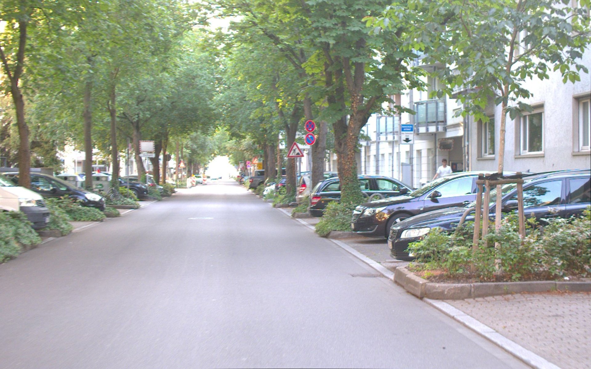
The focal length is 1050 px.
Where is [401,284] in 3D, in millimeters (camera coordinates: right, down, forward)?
(1564, 1496, 15312)

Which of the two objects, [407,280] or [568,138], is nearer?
[407,280]

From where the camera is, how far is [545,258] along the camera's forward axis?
13473 millimetres

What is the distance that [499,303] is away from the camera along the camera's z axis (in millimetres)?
12462

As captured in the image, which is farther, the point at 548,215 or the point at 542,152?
the point at 542,152

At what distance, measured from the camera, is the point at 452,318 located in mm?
11742

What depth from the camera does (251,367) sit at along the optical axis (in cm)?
852

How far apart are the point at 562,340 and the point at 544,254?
10.5 feet

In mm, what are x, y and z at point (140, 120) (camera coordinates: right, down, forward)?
(-9482, -3718, 65361)

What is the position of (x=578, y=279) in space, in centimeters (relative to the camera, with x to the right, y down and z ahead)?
(358, 123, 1326)

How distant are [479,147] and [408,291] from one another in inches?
1000

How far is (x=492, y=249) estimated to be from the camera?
1513cm

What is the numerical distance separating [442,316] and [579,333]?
1951mm

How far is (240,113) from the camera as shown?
235 feet

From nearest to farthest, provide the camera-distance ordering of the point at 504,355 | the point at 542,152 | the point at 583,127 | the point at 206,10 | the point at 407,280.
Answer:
the point at 504,355 → the point at 407,280 → the point at 583,127 → the point at 542,152 → the point at 206,10

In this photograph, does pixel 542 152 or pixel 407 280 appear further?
pixel 542 152

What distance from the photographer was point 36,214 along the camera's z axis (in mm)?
23989

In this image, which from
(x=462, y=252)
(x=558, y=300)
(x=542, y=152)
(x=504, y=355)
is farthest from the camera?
(x=542, y=152)

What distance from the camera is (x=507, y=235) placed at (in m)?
13.1

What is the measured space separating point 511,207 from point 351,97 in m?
10.8

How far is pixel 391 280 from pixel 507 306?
3.76 metres

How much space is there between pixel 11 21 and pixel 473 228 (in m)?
14.2

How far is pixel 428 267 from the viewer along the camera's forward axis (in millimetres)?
14952
